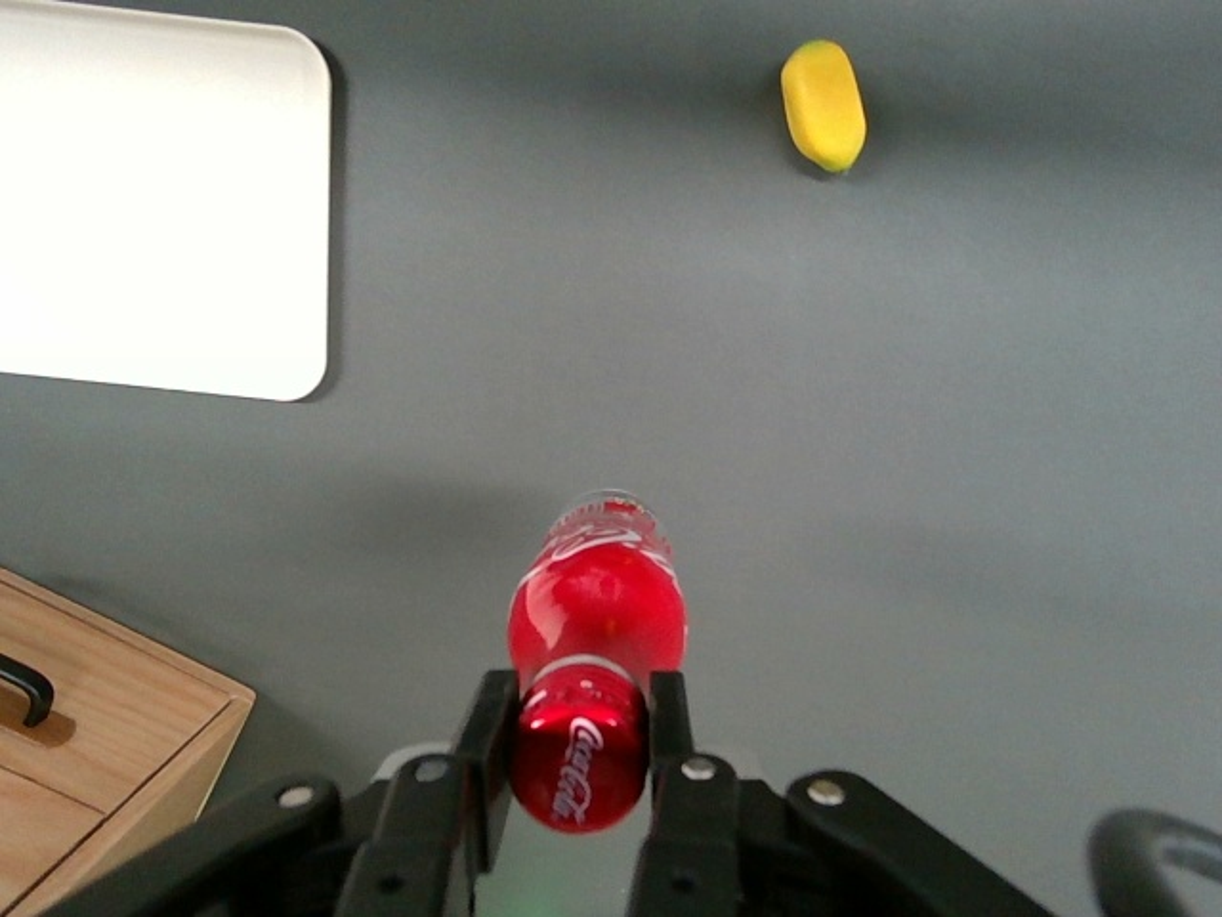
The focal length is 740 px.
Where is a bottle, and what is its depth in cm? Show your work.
Position in the image: (596, 612)
Opposite edges: (512, 661), (680, 661)
Apparent span = 680 - 512 = 168 px
True span ≈ 4.1 cm
Distance = focal length · true span / apparent span = 740 · 4.1 / 168 = 18.1 cm
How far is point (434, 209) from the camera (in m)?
0.546
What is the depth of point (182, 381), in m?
0.573
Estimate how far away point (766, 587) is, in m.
0.608
